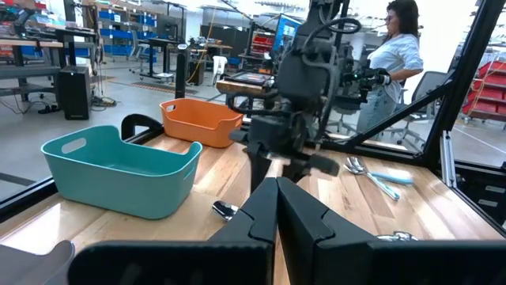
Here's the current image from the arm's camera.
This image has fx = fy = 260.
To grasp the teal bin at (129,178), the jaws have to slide left.
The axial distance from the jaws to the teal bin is 20.2 cm.
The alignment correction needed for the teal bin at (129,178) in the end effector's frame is 17.5 cm left and 10.0 cm down.
